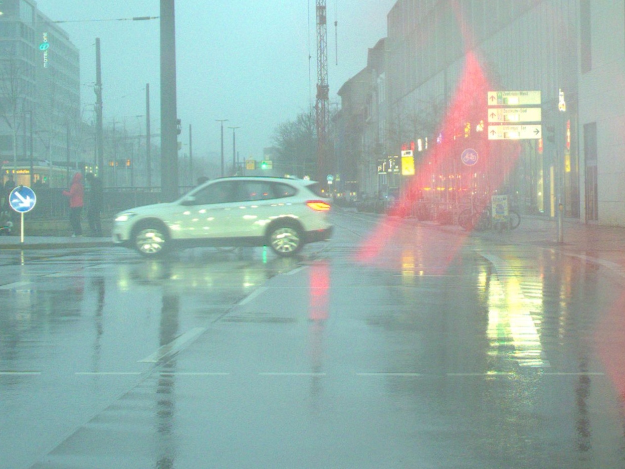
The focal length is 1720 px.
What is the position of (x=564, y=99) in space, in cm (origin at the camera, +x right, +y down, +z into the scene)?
(830, -443, 5626)

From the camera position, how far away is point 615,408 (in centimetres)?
5603

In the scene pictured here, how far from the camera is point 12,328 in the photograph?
39528mm

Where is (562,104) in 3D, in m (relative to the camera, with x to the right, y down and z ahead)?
(8.23, -4.26, 56.31)

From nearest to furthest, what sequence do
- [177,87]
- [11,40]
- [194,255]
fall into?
[194,255]
[11,40]
[177,87]

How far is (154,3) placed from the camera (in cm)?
3961

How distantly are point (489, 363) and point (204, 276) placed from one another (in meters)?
24.1

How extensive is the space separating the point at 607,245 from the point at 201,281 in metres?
25.2

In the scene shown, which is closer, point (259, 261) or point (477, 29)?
point (259, 261)

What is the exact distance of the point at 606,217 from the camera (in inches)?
2214

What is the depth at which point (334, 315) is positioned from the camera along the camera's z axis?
34.2m

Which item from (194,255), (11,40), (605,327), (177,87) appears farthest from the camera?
(605,327)

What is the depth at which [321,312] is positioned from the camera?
34.0 metres

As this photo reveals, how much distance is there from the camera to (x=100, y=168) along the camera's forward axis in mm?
39737

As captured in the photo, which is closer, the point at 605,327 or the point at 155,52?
the point at 155,52

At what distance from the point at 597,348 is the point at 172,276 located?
83.1 feet

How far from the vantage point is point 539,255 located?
56701 millimetres

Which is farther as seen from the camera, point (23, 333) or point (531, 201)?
point (531, 201)

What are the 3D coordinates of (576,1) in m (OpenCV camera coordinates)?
(8.64, -7.56, 55.85)

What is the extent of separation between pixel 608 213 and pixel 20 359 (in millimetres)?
23769

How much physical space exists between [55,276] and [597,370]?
75.0 ft

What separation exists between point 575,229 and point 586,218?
0.53 metres

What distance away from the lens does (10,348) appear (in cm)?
3947
